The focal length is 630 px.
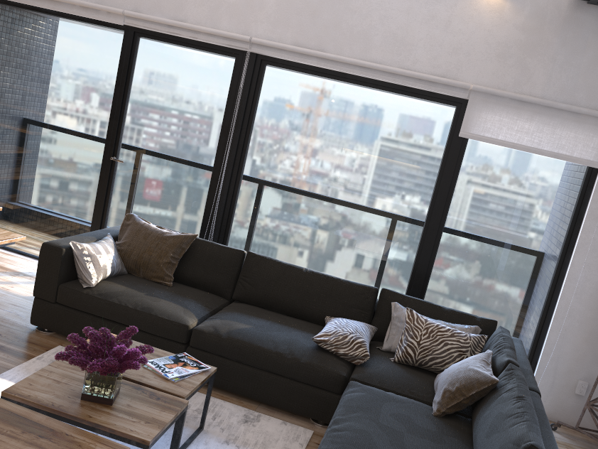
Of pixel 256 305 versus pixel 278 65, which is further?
pixel 278 65

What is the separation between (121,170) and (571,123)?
3396mm

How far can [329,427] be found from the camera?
9.52 ft

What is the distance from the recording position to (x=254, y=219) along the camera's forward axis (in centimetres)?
491

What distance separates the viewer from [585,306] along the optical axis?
432cm

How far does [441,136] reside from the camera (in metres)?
4.51

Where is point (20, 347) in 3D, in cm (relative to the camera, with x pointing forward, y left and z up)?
(370, 164, -73)

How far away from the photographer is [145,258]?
428 centimetres

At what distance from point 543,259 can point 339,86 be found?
192 centimetres

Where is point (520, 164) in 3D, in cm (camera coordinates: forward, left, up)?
(440, -155, 42)

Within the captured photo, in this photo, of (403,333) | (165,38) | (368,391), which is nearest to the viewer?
(368,391)

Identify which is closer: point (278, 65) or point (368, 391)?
point (368, 391)

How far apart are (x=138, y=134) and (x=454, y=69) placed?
2486 millimetres

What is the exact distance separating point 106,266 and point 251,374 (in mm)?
1187

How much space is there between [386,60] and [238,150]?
1287 millimetres

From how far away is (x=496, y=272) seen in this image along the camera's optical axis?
4520 mm

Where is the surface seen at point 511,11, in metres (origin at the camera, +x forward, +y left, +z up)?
(4.23, -1.42, 1.43)

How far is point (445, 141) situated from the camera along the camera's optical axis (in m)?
4.50

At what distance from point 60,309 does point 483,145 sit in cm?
303

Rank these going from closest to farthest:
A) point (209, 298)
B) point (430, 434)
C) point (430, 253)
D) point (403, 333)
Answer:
point (430, 434)
point (403, 333)
point (209, 298)
point (430, 253)

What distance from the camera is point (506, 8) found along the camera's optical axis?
4236mm

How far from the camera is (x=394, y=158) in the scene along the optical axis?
4.60 m
